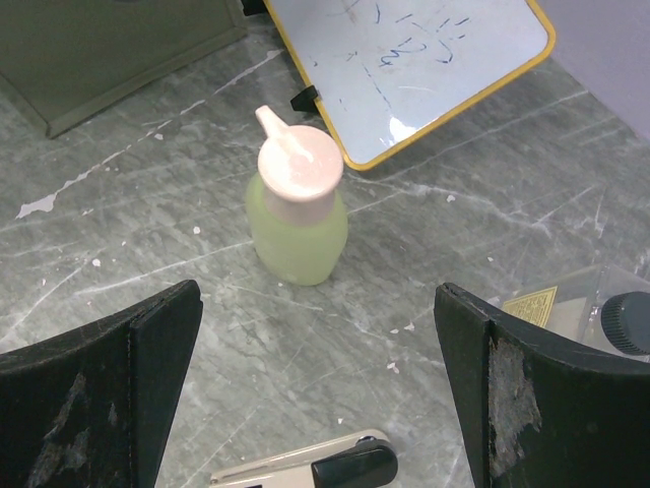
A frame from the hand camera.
Is the black cap rightward of where the gripper currently is?
Answer: yes
Can you tell me the distance from the gripper's fingers to the yellow-green bottle?
Answer: 9.4 centimeters
Tell me the along-axis distance from the gripper's tips to the black cap.
Answer: 3.0 centimeters
